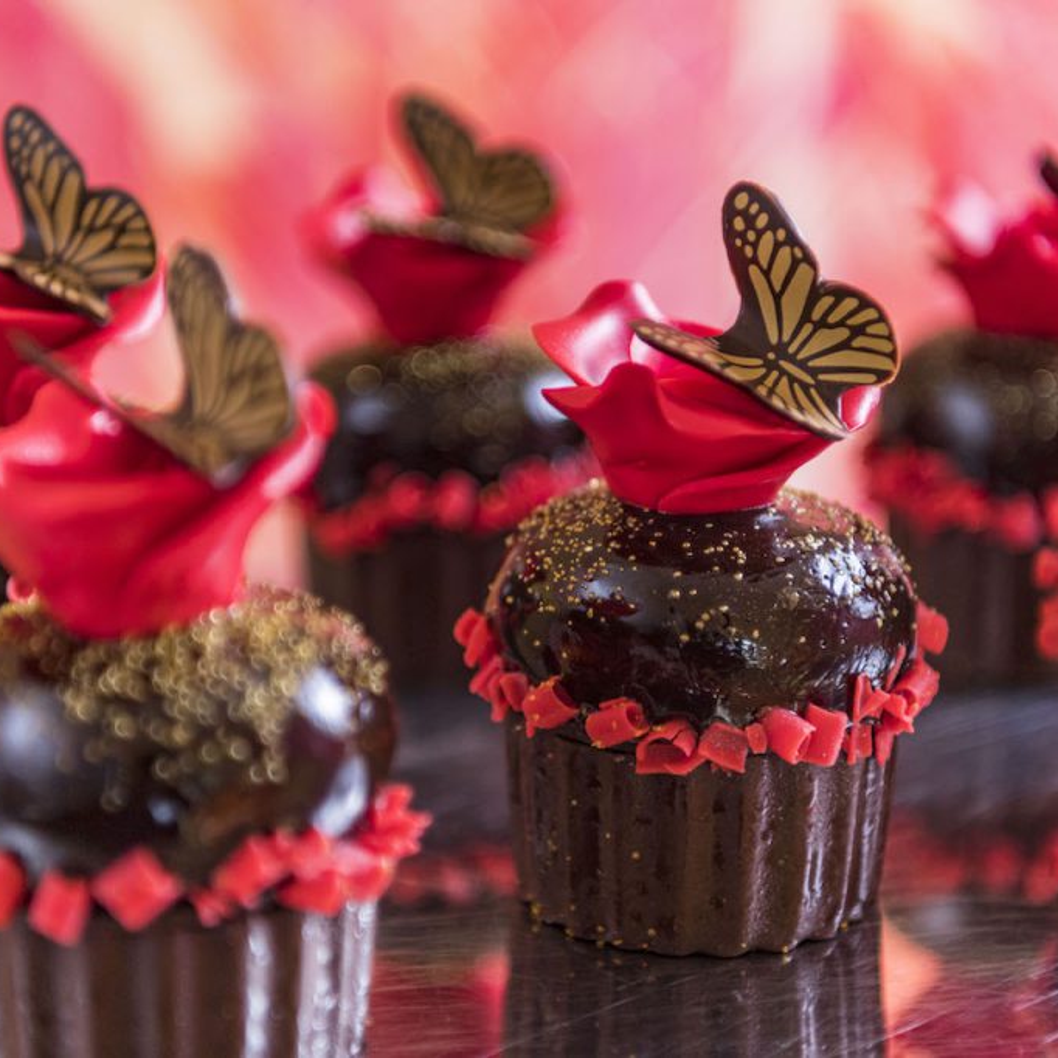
Is the chocolate cupcake located at [149, 731] farther from the camera than the fluted chocolate cup located at [692, 849], or is it the other way around?
fluted chocolate cup
How long is the fluted chocolate cup located at [692, 849] physically? [inches] Roughly is fine.
2
Kindly provide the distance between the chocolate cupcake located at [149, 731] and the fluted chocolate cup located at [692, 849]. [inches] Roughly is fine.
3
